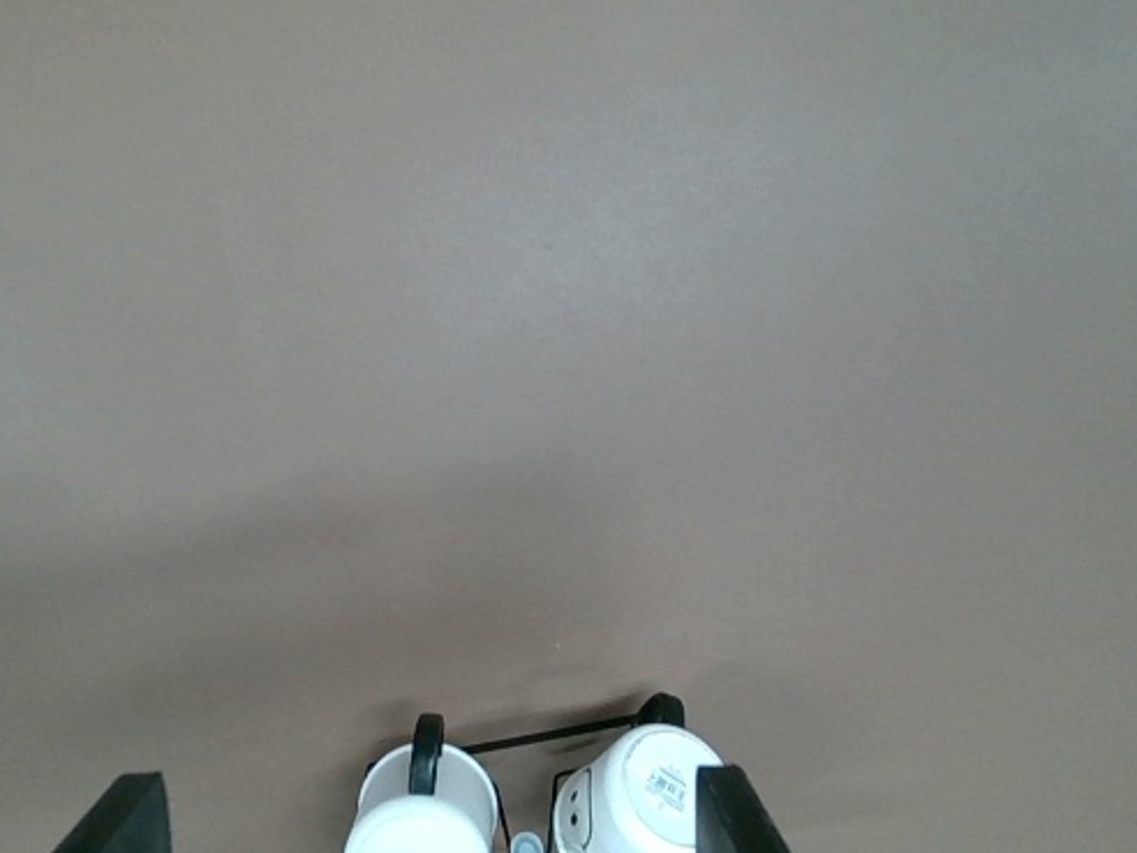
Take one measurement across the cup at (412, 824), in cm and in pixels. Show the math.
Real size ≈ 7.9 cm
Endpoints: (359, 811), (491, 844)
Apparent size = √((491 - 359)² + (844 - 811)²) = 136 px
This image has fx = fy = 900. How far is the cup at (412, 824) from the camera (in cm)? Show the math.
Depth = focal length · real size / apparent size = 900 · 7.9 / 136 = 52.3 cm
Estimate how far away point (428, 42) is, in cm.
60.0
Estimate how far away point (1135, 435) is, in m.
0.632
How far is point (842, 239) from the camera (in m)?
0.615
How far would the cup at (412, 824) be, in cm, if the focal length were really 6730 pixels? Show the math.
Depth = focal length · real size / apparent size = 6730 · 7.9 / 136 = 390.9 cm
